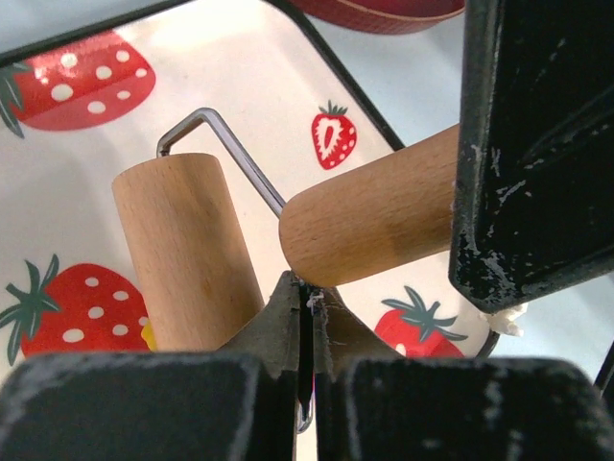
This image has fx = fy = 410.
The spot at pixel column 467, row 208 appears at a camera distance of 7.3 cm.
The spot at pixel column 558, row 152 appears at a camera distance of 6.1 cm.
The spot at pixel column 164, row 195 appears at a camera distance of 13.5 cm.
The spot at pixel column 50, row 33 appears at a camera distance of 20.4 cm.
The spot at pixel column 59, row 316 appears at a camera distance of 17.2 cm.
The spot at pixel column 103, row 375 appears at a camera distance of 3.4 cm.
